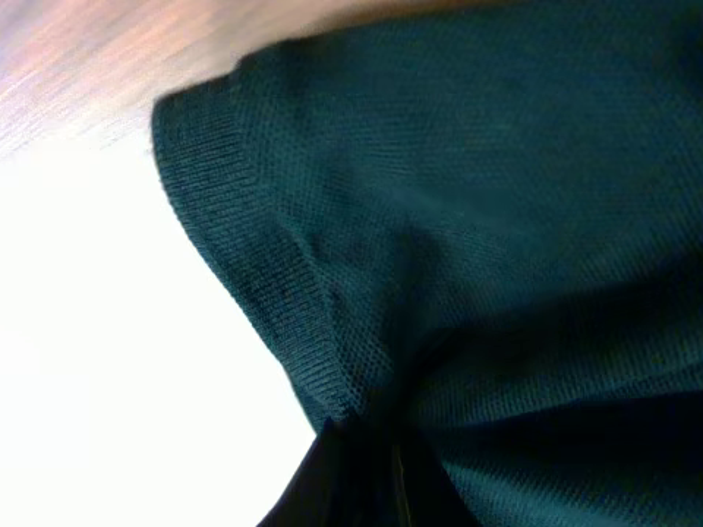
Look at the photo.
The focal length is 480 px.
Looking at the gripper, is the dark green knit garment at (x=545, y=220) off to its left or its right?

right

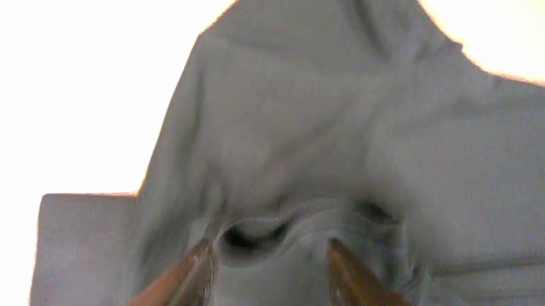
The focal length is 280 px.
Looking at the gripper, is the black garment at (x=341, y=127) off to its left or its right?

right

